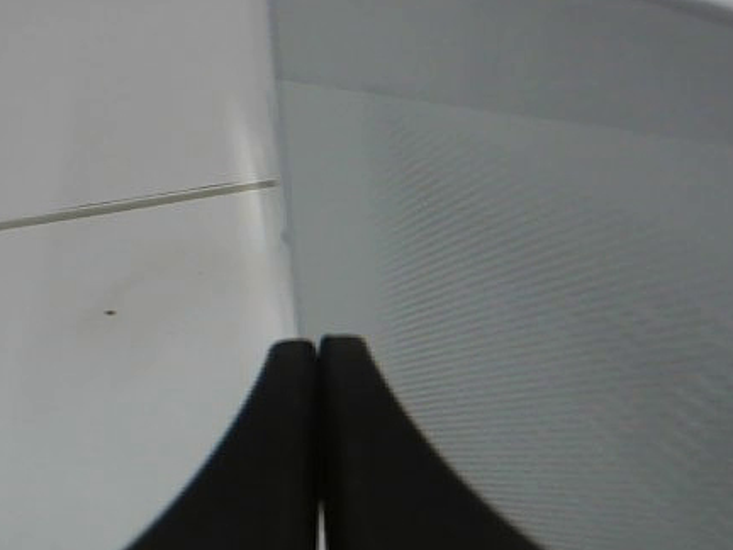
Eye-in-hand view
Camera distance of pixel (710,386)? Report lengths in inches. About 6.9 in.
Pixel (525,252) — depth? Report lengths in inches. About 7.8 in.
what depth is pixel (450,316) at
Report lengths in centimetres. About 23.4 cm.
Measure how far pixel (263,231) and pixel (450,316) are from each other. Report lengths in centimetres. About 30.5 cm.
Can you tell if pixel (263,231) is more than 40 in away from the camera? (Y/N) N.
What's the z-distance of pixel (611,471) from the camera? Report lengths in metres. About 0.210 m.
